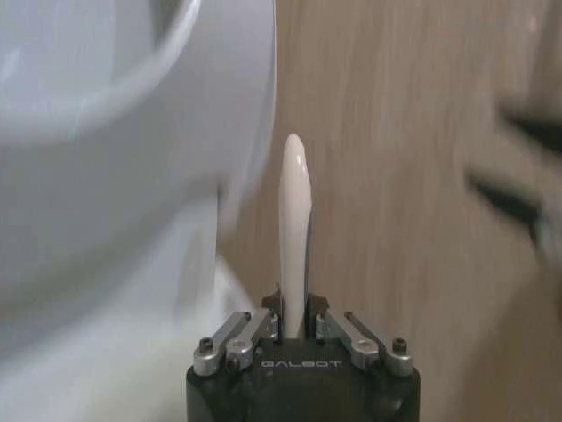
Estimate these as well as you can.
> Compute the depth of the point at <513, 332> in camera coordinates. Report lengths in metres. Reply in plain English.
Somewhere near 0.429m.
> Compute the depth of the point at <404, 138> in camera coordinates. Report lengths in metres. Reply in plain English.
Somewhere near 0.460m.
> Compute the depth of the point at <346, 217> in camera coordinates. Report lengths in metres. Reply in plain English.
Somewhere near 0.513m.
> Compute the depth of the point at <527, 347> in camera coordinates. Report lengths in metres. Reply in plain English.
Somewhere near 0.424m.
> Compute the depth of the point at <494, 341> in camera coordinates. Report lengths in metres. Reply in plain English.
Somewhere near 0.440m.
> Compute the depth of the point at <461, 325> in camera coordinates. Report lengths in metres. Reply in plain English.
Somewhere near 0.456m.
